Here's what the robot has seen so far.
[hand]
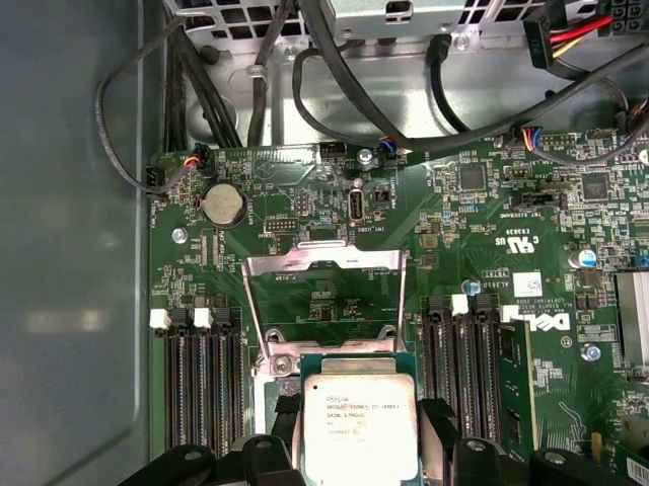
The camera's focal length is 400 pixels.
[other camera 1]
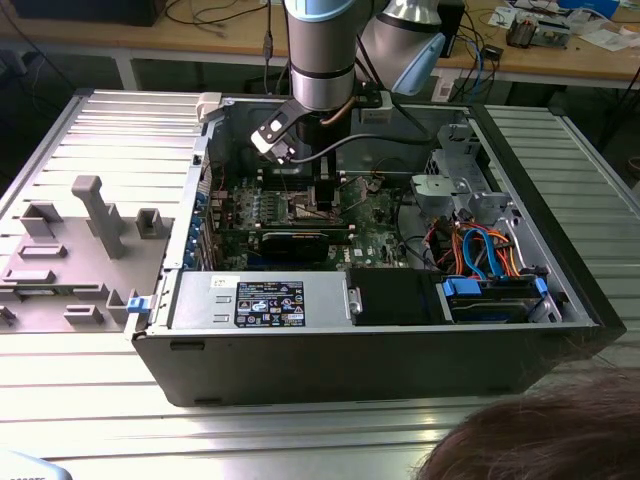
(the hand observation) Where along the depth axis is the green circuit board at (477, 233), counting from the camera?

19.4 cm

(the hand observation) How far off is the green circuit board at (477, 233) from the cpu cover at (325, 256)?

7.5 cm

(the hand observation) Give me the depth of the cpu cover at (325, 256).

19.4 cm

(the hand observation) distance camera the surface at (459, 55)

21.7 cm

